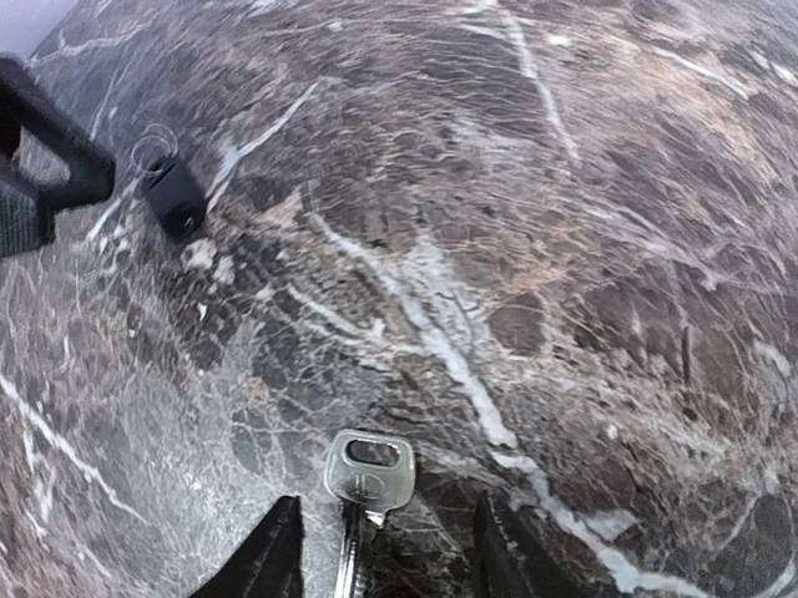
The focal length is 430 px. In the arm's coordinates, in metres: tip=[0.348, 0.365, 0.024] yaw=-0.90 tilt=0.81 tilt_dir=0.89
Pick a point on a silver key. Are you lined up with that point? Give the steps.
Silver key: pixel (372, 488)
Spot straight below the gripper: (397, 510)
Error right in the picture ~ -0.006 m
Error up in the picture ~ 0.006 m
Picture right, in the arm's axes = (cos(yaw), sin(yaw)) = (cos(-0.90), sin(-0.90)) = (0.622, -0.783)
Picture up, in the arm's axes = (-sin(yaw), cos(yaw)) = (0.783, 0.622)
Move = error right * picture right + error up * picture up = -0.006 * (0.622, -0.783) + 0.006 * (0.783, 0.622) = (0.001, 0.008) m
Target = tip + move = (0.348, 0.365) + (0.001, 0.008) = (0.349, 0.373) m
Length of the move = sqrt(0.001**2 + 0.008**2) = 0.008 m
Lined up (within 0.02 m)? 0.008 < 0.02, so yes
